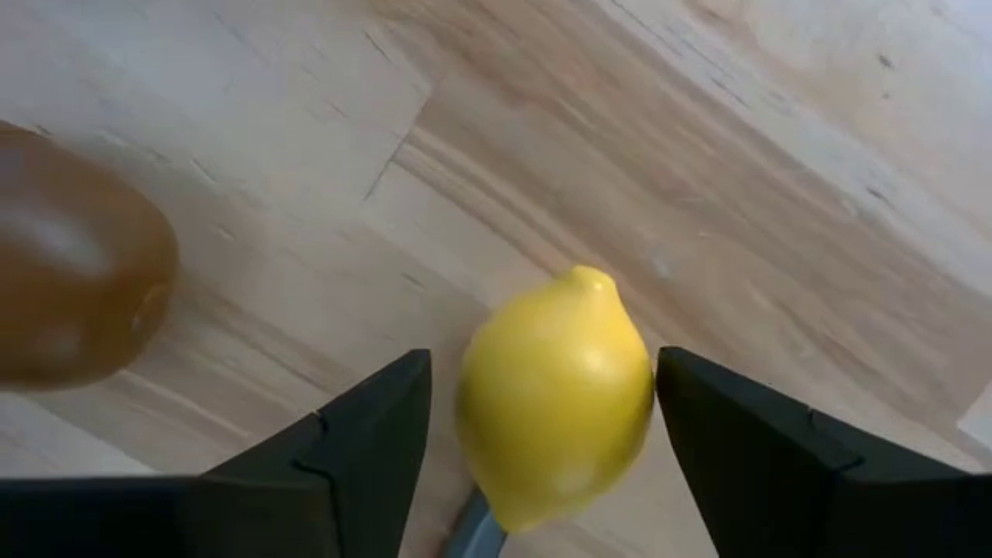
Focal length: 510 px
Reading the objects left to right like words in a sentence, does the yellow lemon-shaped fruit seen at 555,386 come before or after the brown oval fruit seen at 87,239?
After.
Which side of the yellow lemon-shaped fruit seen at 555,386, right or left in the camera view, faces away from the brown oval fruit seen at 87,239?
Right.
